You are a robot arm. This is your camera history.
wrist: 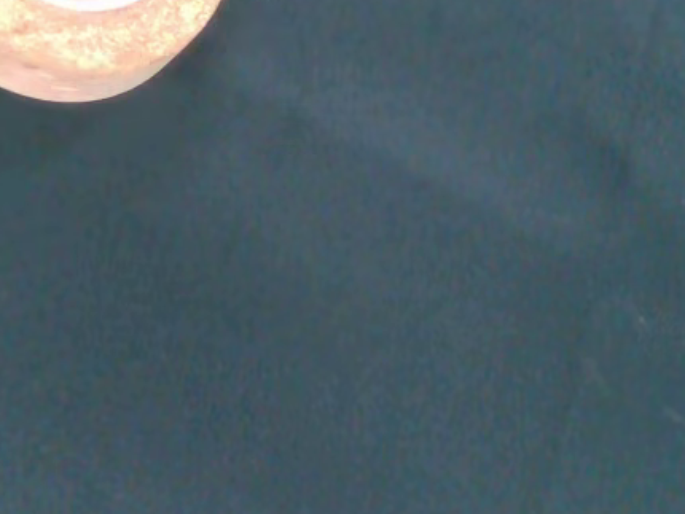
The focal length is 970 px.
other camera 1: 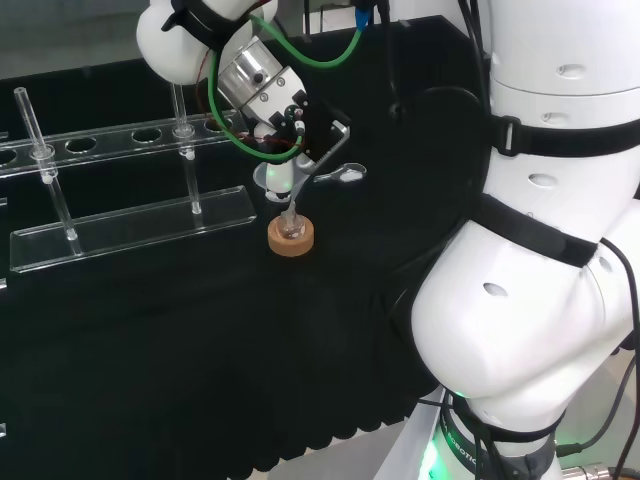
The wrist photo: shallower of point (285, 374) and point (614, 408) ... point (285, 374)
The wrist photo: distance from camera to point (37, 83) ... 0.24 m
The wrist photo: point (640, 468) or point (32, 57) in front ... point (32, 57)
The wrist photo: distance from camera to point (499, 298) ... 0.31 m
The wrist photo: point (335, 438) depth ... 0.28 m
